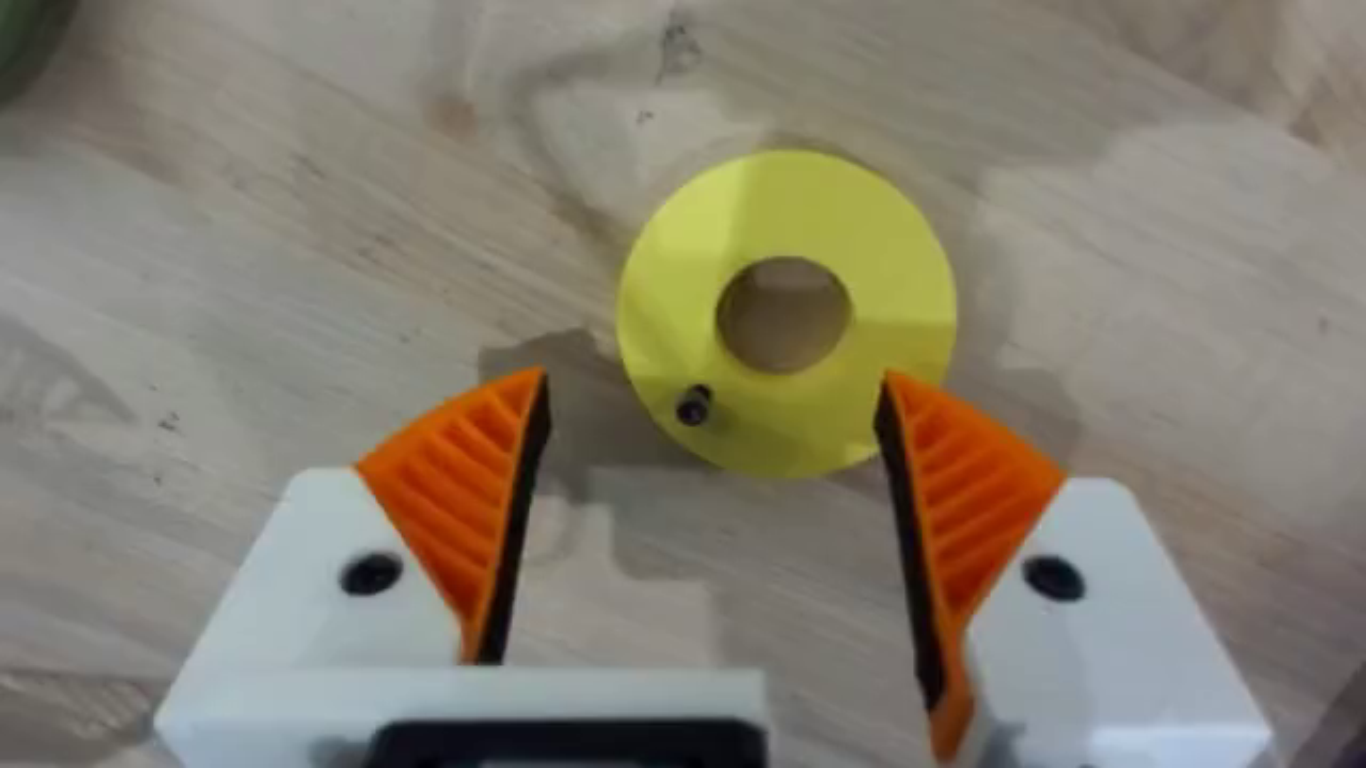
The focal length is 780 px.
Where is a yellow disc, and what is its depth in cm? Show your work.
Location: (780, 203)
Opposite edges: (672, 437), (894, 188)
Span in the image = sqrt((894 - 672)^2 + (437 - 188)^2) = 334 px
True span ≈ 9.0 cm
Distance = focal length * true span / span in the image = 780 * 9.0 / 334 = 21.0 cm
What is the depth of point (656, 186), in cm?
21.8
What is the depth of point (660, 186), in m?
0.218
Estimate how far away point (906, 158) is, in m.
0.214
